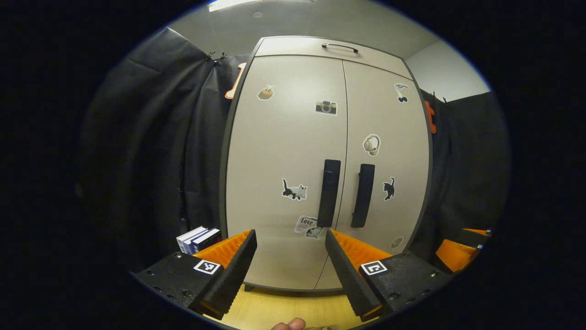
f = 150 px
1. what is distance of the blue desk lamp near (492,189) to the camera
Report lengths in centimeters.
Not in the image
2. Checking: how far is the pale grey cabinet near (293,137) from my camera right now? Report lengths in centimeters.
28.3 centimeters
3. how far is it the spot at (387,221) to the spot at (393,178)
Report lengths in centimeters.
12.5 centimeters
